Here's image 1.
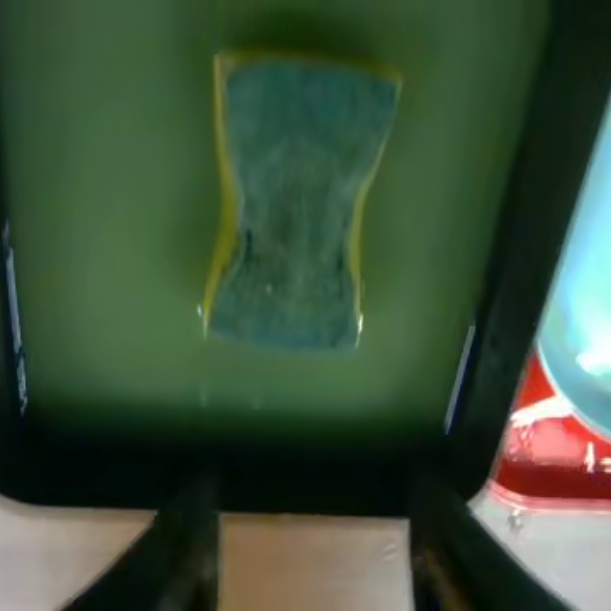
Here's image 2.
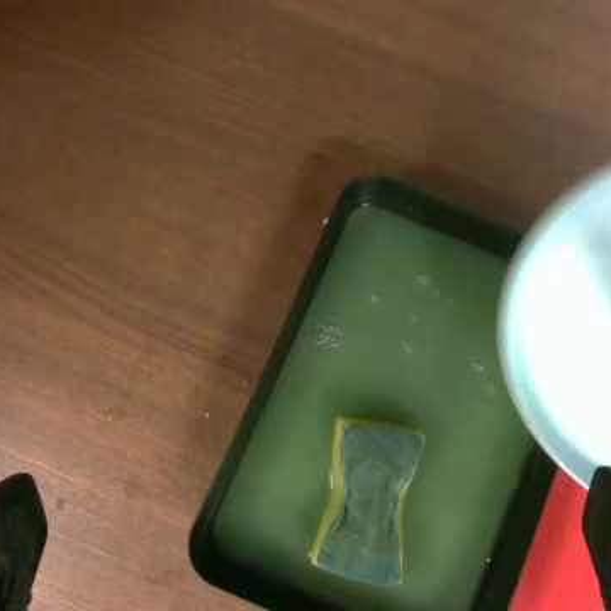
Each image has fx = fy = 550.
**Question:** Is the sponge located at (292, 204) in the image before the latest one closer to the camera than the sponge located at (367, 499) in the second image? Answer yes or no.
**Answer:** Yes

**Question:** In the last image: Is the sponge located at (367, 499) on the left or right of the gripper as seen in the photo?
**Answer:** Right

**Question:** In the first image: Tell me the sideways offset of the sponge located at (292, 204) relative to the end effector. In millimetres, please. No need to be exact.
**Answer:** 7 millimeters left

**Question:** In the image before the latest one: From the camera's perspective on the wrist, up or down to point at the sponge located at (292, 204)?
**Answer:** Up

